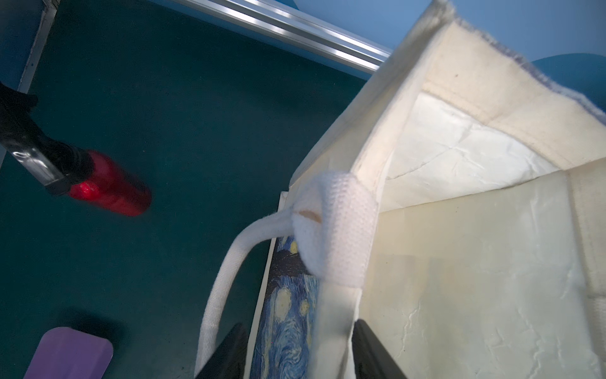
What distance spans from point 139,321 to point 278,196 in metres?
0.239

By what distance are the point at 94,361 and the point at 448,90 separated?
1.295 ft

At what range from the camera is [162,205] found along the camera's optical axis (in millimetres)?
297

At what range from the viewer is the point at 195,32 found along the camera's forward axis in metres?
0.347

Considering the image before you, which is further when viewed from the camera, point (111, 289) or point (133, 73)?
point (133, 73)

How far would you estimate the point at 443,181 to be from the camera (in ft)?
0.578

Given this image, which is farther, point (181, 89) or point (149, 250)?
point (181, 89)

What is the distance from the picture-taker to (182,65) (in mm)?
334

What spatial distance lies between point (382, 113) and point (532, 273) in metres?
0.185

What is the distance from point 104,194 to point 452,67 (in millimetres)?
282

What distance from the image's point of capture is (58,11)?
301 mm

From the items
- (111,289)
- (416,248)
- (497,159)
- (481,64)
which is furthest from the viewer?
(111,289)

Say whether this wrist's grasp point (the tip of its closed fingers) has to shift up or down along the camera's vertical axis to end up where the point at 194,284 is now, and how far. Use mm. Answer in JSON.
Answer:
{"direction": "down", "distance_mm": 55}

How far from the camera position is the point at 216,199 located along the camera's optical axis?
0.318m

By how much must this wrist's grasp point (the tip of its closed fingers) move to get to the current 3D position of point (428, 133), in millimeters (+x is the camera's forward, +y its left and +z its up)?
(29, -75, 88)

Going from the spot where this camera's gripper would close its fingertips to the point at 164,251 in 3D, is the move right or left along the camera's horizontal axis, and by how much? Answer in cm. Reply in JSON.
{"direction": "left", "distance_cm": 18.5}

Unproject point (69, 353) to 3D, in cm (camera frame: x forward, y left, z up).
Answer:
(23.3, 25.6, -15.6)

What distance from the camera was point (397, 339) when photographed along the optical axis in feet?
0.846

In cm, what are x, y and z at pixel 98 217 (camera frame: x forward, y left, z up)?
(27.6, 26.3, -1.8)

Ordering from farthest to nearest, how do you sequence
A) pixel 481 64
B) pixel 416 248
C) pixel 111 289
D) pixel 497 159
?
pixel 111 289 → pixel 416 248 → pixel 497 159 → pixel 481 64

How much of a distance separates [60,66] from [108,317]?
0.325 metres

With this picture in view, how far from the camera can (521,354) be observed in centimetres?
16.4

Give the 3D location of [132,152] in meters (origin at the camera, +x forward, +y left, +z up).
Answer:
(0.298, 0.236, 0.066)

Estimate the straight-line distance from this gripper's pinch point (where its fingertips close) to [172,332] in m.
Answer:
0.272

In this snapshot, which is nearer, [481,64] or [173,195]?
[481,64]

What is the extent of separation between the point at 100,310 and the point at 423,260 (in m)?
0.393

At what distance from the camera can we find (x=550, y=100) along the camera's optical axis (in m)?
0.091
